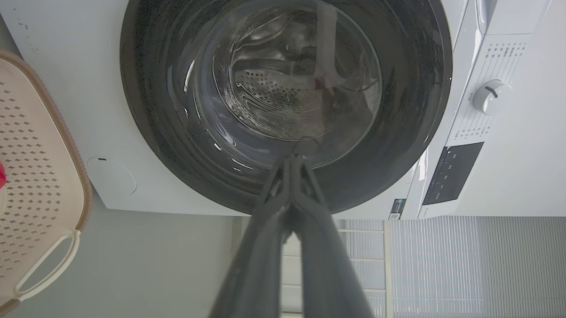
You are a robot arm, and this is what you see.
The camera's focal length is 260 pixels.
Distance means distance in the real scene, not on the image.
Prompt: How far does the spot at column 164, row 285 sit from the spot at column 112, row 220?
Response: 40.3 cm

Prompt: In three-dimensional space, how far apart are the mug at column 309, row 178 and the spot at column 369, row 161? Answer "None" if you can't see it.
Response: None

Prompt: Point to the door, then give the depth in centimeters. Answer "None" if you can't see it.
Response: column 160, row 95, 43.3 cm

